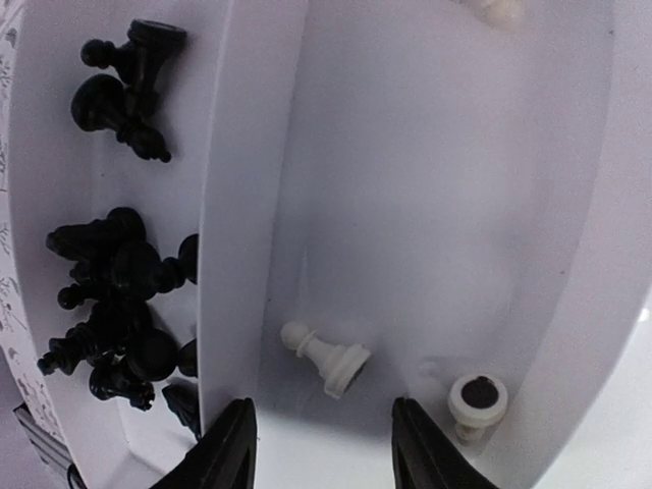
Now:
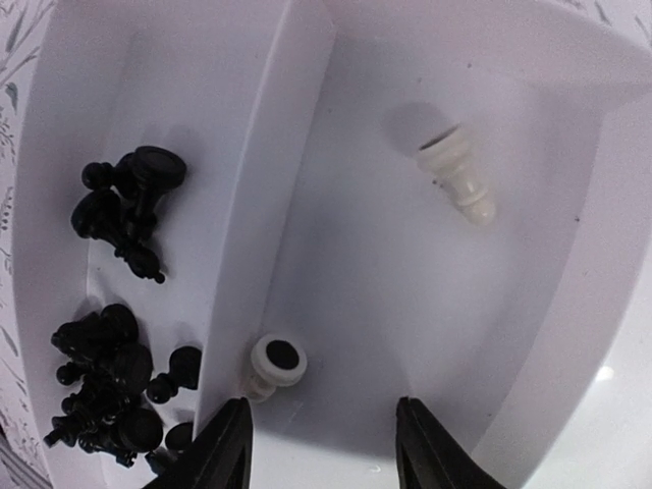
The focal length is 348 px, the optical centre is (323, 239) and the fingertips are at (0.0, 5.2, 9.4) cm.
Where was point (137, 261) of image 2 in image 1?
[139, 139]
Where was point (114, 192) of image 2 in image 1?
[115, 77]
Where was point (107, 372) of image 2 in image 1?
[111, 281]
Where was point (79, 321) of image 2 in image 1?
[81, 224]
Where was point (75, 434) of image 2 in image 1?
[75, 361]
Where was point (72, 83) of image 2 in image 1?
out of view
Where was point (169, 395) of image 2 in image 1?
[174, 285]
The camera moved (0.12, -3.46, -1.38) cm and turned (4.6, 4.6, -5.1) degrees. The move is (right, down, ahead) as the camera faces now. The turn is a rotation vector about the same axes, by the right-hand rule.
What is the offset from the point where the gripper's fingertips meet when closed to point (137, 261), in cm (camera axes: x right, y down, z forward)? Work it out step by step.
Match in image 1: (139, 139)
Lens distortion: too large to triangulate
Depth ≈ 10.1 cm
Right of the camera ≈ -6.0 cm
Down from the camera ≈ 0.7 cm
From the fingertips = (right, down, depth) - fingertips = (-6.0, 0.7, 10.1) - (0.0, 5.2, 9.4) = (-6.0, -4.5, 0.7) cm
Would the fingertips close on that exact spot? no
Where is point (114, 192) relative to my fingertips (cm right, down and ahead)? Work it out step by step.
Match in image 1: (115, 77)
Lens distortion: too large to triangulate
Depth ≈ 9.6 cm
Right of the camera ≈ -6.6 cm
Down from the camera ≈ -1.5 cm
From the fingertips = (right, down, depth) - fingertips = (-6.6, -1.5, 9.6) - (0.0, 5.2, 9.4) = (-6.6, -6.7, 0.2) cm
Would the fingertips close on that exact spot? no
